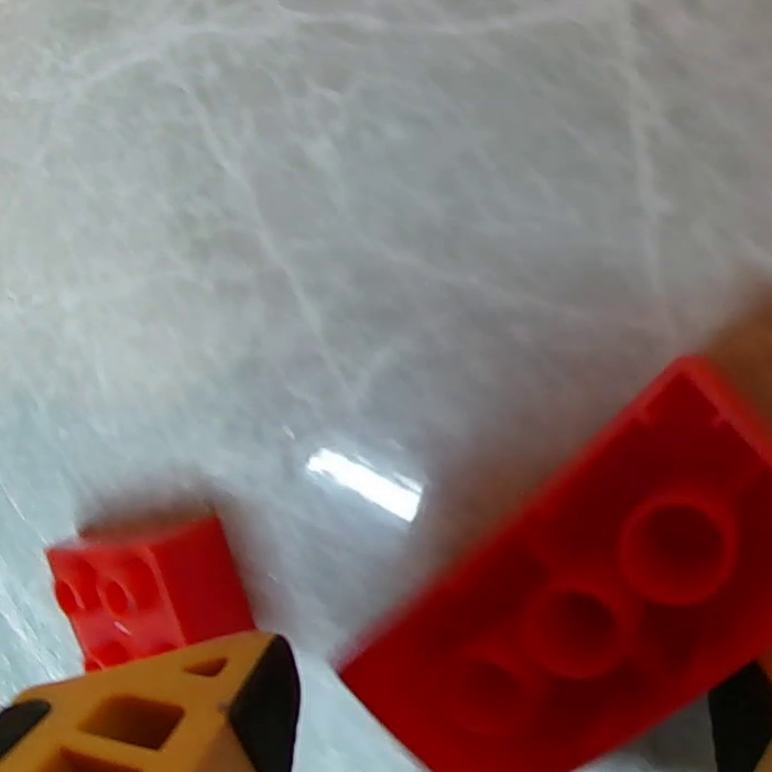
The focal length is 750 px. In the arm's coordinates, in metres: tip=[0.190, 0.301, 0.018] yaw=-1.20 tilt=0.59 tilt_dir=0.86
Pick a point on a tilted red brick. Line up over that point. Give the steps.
Tilted red brick: pixel (611, 591)
Where the gripper would land: (502, 649)
Offset right in the image: about 0.015 m
Offset up in the image: about 0.014 m
Image right, in the arm's axes = (cos(yaw), sin(yaw)) = (cos(-1.20), sin(-1.20)) = (0.362, -0.932)
Image up, in the arm's axes = (-sin(yaw), cos(yaw)) = (0.932, 0.362)
Move = offset right * image right + offset up * image up = 0.015 * (0.362, -0.932) + 0.014 * (0.932, 0.362) = (0.018, -0.009) m
Target = tip + move = (0.190, 0.301) + (0.018, -0.009) = (0.208, 0.292) m
Distance to move = sqrt(0.018^2 + (-0.009)^2) = 0.02012 m
Lined up already (within 0.02 m)? 0.02012 >= 0.02, so no
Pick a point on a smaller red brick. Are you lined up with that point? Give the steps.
Smaller red brick: pixel (143, 591)
Where the gripper would land: (502, 649)
Offset right in the image: about -0.062 m
Offset up in the image: about -0.002 m
Image right, in the arm's axes = (cos(yaw), sin(yaw)) = (cos(-1.20), sin(-1.20)) = (0.362, -0.932)
Image up, in the arm's axes = (-sin(yaw), cos(yaw)) = (0.932, 0.362)
Move = offset right * image right + offset up * image up = -0.062 * (0.362, -0.932) + (-0.002) * (0.932, 0.362) = (-0.024, 0.057) m
Target = tip + move = (0.190, 0.301) + (-0.024, 0.057) = (0.166, 0.358) m
Distance to move = sqrt((-0.024)^2 + 0.057^2) = 0.062 m
Lined up (within 0.02 m)? 0.062 >= 0.02, so no
